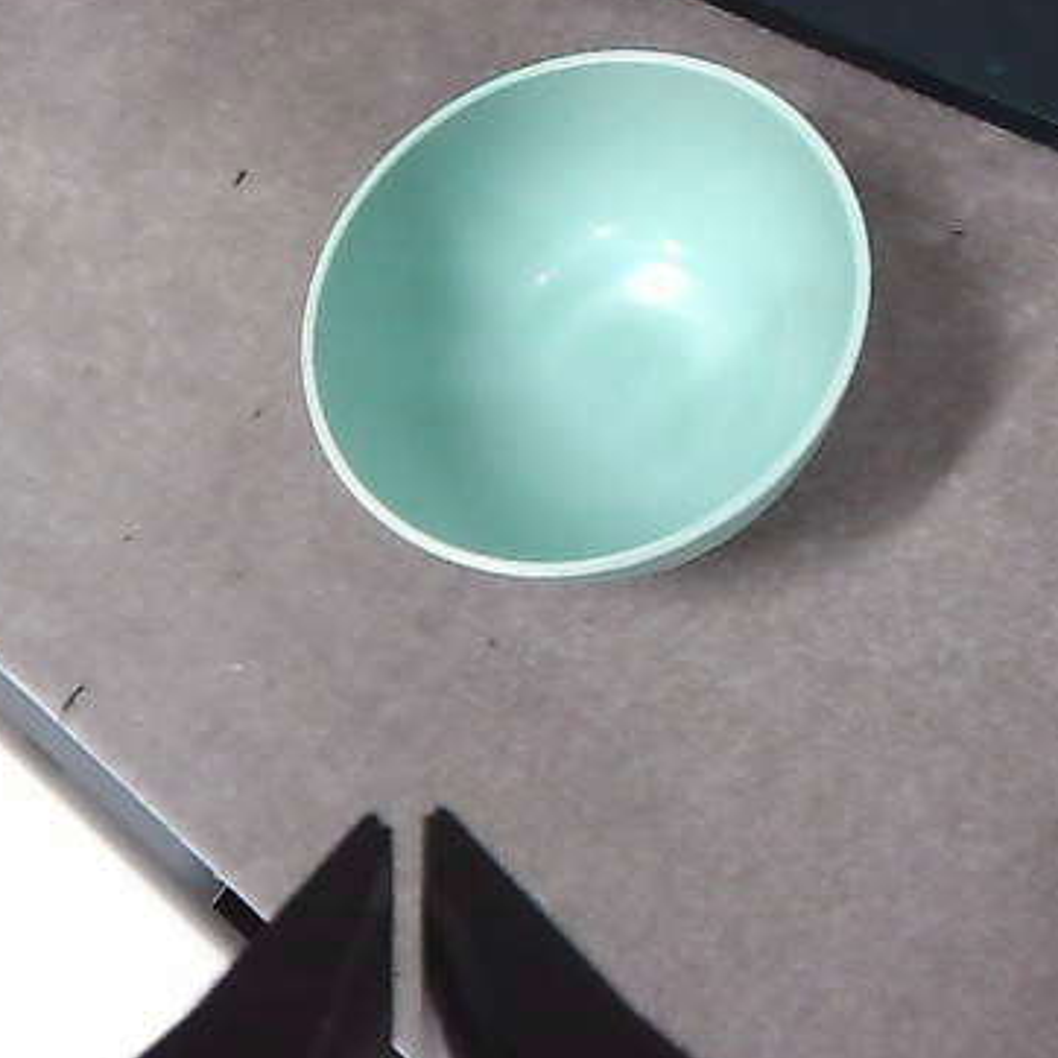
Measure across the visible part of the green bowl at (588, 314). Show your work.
Physical span ≈ 12.1 cm
Edges: (302, 315), (866, 315)
Span in pixels = 866 − 302 = 564 px
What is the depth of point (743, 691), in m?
0.294
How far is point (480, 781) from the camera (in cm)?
30.8
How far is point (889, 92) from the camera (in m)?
0.325
